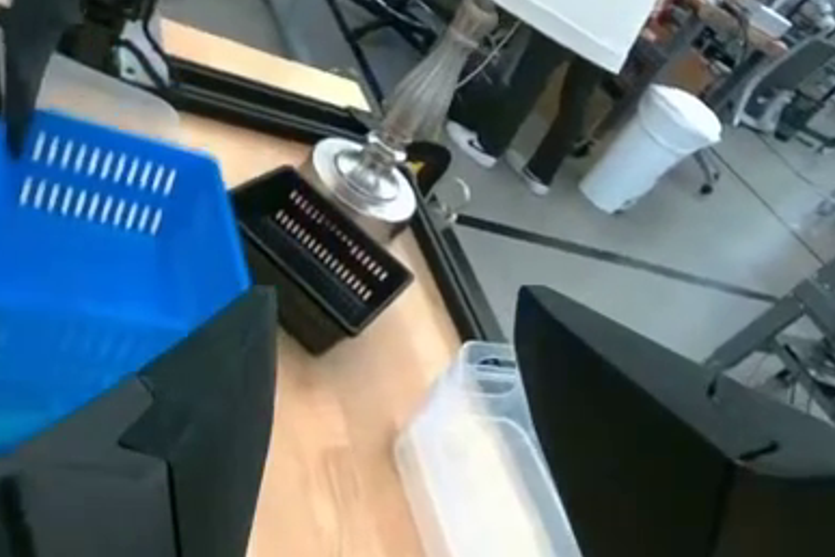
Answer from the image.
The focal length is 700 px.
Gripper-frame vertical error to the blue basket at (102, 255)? down: 11.1 centimetres
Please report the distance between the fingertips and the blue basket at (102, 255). approx. 30.7 centimetres
